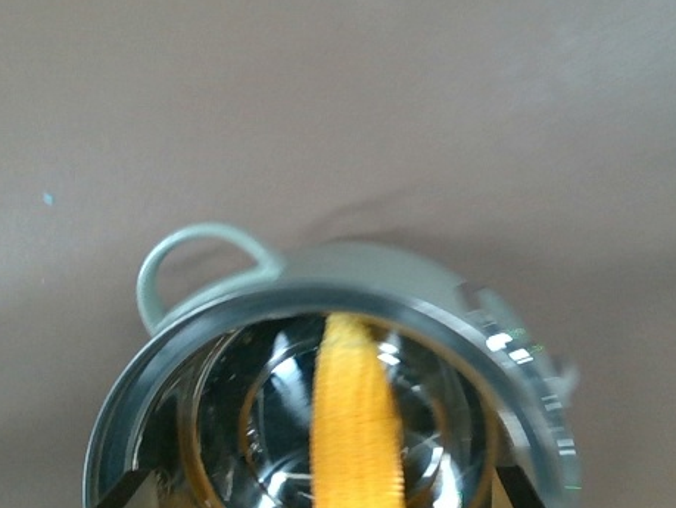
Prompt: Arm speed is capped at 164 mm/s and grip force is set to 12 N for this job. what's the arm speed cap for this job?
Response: 164 mm/s

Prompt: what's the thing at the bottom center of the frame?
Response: looks like an ear of corn

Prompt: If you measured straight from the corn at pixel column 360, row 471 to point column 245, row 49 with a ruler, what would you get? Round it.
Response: They're about 11 in apart.

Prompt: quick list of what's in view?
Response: yellow corn, shiny metal pot with pale handle, brownish surface, dark gripper tips

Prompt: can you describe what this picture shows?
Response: A yellow ear of corn is over or inside a shiny metal pot with a pale green-grey handle, on a plain brownish surface, with dark gripper tips at the bottom edge.

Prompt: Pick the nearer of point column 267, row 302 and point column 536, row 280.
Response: Point column 267, row 302 is closer to the camera.

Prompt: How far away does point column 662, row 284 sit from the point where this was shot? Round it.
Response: Looks like 14 in.

